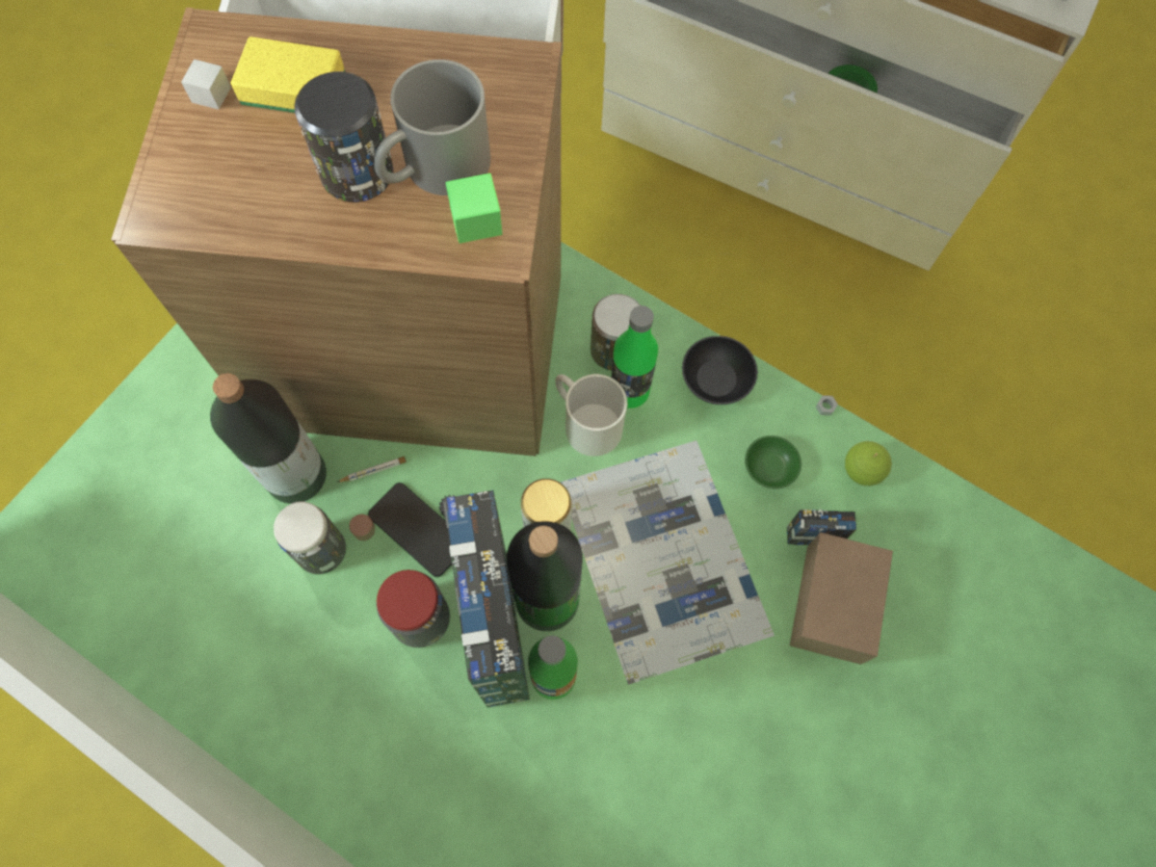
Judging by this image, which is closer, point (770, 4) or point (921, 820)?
point (921, 820)

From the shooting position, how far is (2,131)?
8.387 feet

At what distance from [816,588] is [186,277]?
842 millimetres

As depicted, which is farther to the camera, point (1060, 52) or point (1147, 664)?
point (1060, 52)

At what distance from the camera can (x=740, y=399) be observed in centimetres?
141.0

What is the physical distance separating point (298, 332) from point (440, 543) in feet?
1.261

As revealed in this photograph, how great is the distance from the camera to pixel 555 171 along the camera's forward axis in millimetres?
1163

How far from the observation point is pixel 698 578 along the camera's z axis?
53.06 inches

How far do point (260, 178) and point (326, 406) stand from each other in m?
0.389

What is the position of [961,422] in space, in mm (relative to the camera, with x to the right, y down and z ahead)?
(905, -26, 2302)

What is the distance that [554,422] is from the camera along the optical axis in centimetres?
142.9

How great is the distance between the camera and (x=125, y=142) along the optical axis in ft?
8.369

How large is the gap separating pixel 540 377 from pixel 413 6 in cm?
47.9

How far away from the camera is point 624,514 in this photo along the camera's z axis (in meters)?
1.379

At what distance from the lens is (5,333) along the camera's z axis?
2344 mm

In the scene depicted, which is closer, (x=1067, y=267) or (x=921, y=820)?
(x=921, y=820)

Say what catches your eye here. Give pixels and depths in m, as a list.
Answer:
- mug (593, 411): 1.431 m
- box (818, 524): 1.290 m

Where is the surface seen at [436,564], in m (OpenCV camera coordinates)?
(-0.194, 0.180, 1.340)
